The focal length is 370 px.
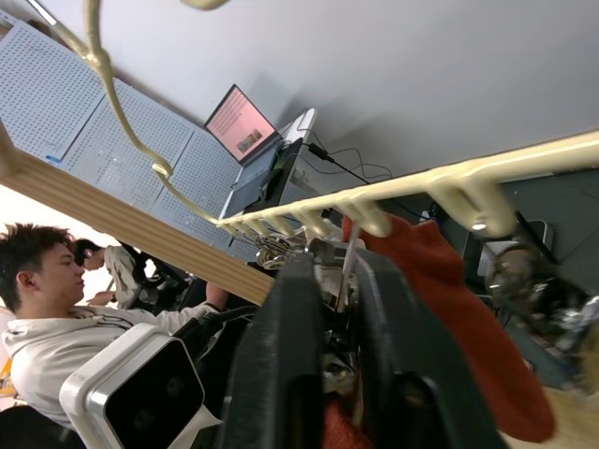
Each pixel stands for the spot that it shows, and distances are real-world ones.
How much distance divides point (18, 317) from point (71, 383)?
3.435 feet

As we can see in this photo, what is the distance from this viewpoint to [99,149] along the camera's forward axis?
154.6 centimetres

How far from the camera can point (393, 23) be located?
0.892m

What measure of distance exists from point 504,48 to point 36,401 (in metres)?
1.358

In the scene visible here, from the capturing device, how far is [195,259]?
20.11 inches

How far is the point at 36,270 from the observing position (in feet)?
3.133

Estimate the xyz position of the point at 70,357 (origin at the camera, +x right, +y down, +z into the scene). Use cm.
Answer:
(-56.2, 33.4, 87.8)

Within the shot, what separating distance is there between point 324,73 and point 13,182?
94.2 centimetres

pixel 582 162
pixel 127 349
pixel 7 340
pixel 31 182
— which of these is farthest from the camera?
pixel 7 340

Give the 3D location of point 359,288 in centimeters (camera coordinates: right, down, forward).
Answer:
(1.3, 1.5, 8.1)

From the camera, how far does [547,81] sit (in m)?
0.872

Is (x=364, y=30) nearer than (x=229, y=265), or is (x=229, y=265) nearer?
(x=229, y=265)

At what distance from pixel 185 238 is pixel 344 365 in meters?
0.453

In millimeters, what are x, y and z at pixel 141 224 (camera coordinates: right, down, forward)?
(-209, 4, 478)

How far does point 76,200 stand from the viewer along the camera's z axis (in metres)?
0.438

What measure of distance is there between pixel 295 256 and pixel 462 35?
0.961m

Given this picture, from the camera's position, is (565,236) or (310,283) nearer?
(310,283)

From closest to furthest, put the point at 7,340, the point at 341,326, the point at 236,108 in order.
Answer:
the point at 341,326 < the point at 7,340 < the point at 236,108

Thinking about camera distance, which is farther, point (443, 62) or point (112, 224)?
point (443, 62)

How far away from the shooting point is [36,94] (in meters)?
1.457

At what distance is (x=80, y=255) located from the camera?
3.604 feet

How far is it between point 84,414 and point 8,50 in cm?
184.7

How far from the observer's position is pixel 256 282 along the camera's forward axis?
0.545m
